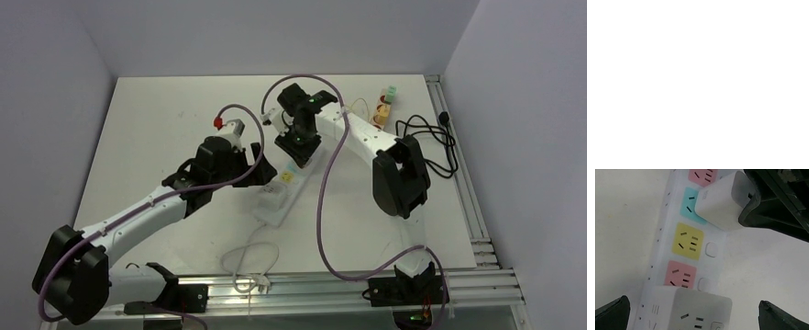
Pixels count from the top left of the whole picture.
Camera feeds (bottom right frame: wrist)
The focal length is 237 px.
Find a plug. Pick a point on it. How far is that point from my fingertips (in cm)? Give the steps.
Where the fingertips would meet: at (693, 304), depth ≈ 14.9 cm
Plug: at (718, 203), depth ≈ 22.1 cm
Forward = object depth - fingertip depth = 22.1 - 14.9 = 7.2 cm
Right of the fingertips ≈ 2.1 cm
Down from the fingertips ≈ -8.6 cm
Distance = sqrt(forward^2 + right^2 + down^2) = sqrt(7.2^2 + 2.1^2 + (-8.6)^2) = 11.4 cm
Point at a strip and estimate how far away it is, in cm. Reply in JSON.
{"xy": [692, 242], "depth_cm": 26.2}
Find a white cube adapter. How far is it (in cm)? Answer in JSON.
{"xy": [692, 326], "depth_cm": 19.6}
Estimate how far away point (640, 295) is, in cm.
26.3
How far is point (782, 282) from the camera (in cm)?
37.7
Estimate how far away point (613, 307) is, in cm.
12.6
